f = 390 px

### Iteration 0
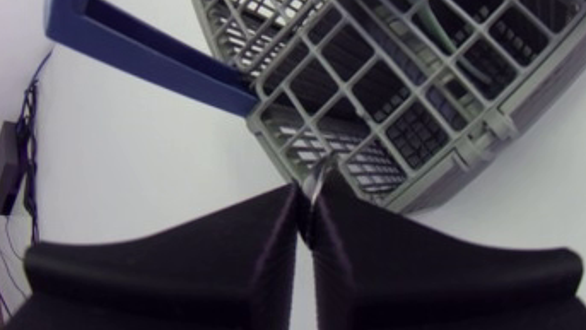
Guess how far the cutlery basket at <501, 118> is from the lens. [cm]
Approximately 9.7 centimeters.
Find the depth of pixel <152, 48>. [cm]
Approximately 10.8 centimeters.

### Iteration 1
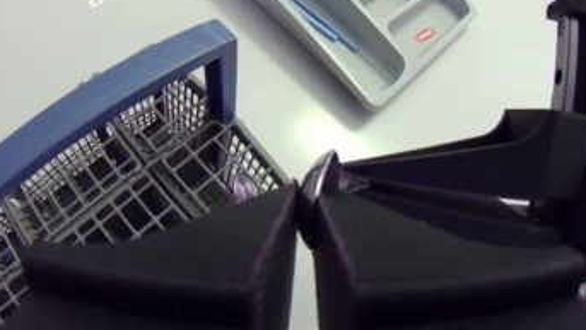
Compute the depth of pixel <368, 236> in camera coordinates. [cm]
Approximately 6.4 centimeters.
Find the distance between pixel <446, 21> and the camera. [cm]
Approximately 51.7 centimeters.

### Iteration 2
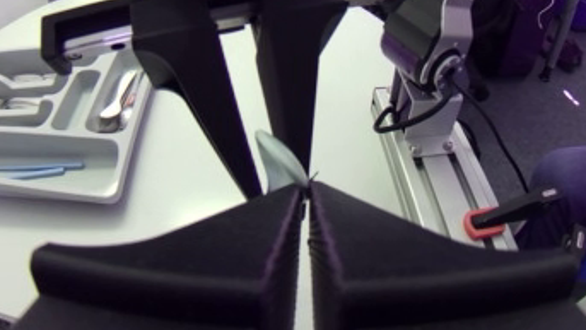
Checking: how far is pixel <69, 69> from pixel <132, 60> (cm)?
Approximately 45.1 centimeters.
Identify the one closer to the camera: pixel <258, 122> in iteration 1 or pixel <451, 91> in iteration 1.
Pixel <258, 122> in iteration 1.
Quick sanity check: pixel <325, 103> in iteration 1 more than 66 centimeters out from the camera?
No.
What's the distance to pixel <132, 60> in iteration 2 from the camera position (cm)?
Approximately 55.6 centimeters.
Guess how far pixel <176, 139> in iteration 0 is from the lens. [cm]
Approximately 37.2 centimeters.
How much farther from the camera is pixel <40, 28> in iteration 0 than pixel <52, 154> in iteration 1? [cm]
47.2 centimeters.
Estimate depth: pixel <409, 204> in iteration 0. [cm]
Approximately 11.6 centimeters.
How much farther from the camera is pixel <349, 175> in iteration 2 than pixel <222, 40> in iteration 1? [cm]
26.7 centimeters.
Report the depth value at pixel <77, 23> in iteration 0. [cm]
Approximately 8.4 centimeters.
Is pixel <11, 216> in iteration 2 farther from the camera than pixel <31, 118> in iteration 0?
No.
